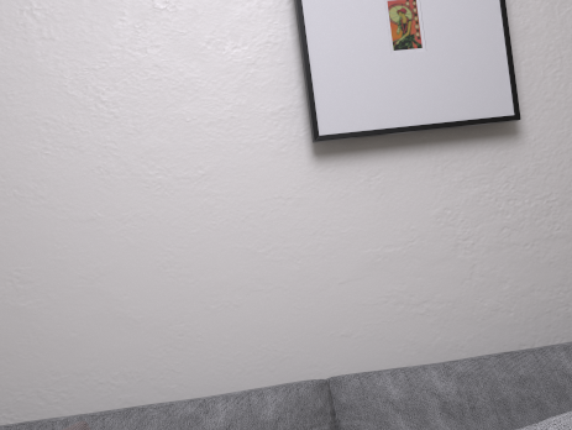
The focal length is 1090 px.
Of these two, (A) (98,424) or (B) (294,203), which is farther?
(B) (294,203)

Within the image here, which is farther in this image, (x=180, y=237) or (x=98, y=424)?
(x=180, y=237)

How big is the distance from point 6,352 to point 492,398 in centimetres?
123

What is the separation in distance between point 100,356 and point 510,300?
1124 mm

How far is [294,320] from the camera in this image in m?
2.91

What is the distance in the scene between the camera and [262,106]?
2.94 meters

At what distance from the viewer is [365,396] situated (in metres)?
2.60

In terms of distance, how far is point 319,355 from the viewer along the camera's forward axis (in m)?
2.91

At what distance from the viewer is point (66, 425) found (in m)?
2.49

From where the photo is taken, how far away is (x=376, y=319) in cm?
294

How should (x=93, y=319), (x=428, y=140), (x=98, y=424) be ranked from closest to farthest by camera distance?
(x=98, y=424) < (x=93, y=319) < (x=428, y=140)

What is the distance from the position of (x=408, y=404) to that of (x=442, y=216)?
62 centimetres

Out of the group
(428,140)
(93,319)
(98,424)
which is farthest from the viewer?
(428,140)

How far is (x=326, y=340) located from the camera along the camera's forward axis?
2917 mm

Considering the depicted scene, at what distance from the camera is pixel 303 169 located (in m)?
2.95

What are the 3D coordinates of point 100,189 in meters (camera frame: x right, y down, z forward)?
(-0.48, -0.06, 2.86)

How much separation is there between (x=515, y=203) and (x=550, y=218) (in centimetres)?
11

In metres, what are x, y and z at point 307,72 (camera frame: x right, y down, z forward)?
(0.06, -0.37, 2.90)

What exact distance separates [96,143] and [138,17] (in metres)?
0.35

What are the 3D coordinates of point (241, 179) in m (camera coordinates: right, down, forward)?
(-0.12, -0.09, 2.92)

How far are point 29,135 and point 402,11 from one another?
3.39 ft

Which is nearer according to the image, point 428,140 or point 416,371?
point 416,371

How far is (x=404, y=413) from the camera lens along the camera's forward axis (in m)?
2.58
